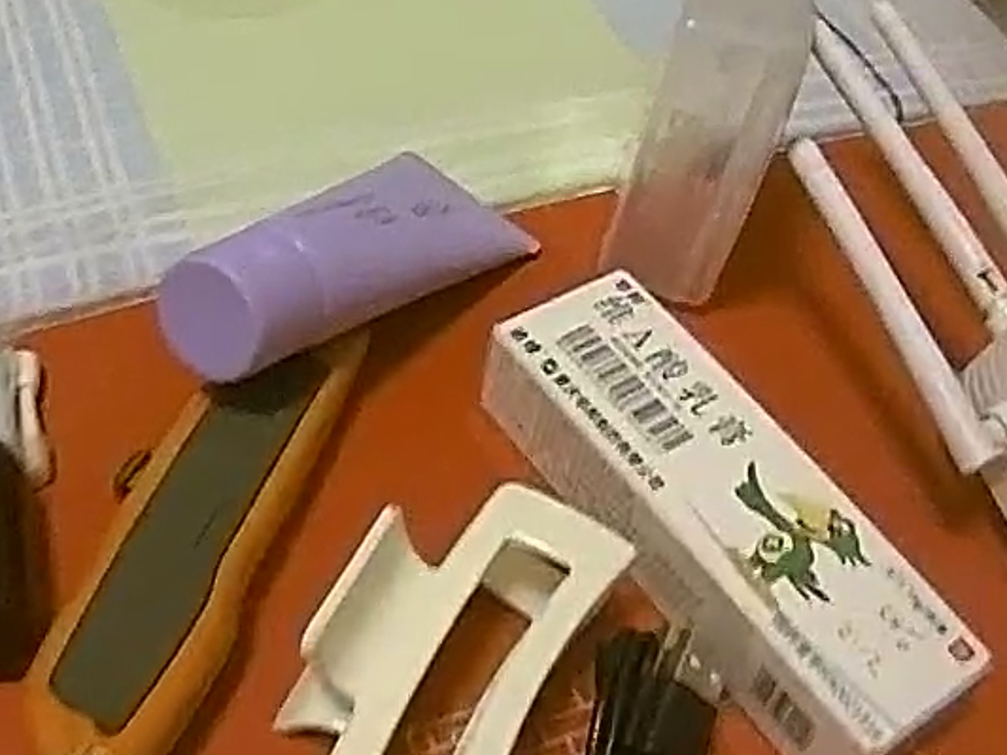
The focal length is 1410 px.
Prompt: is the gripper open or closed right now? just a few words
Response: can't tell, no gripper clearly visible

Prompt: Depth to the orange-edged utility knife at 187,589, please. Roughly is fine.
Response: about 27 centimetres

Prompt: Measured side to side, is the long white carton at 735,533 larger than 11 centimetres? Reply YES or NO.
Response: NO

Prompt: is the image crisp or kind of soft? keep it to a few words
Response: soft and a bit blurry

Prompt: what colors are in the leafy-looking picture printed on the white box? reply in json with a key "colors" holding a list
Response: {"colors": ["green", "yellow"]}

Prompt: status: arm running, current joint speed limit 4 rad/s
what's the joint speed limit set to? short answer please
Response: 4 rad/s

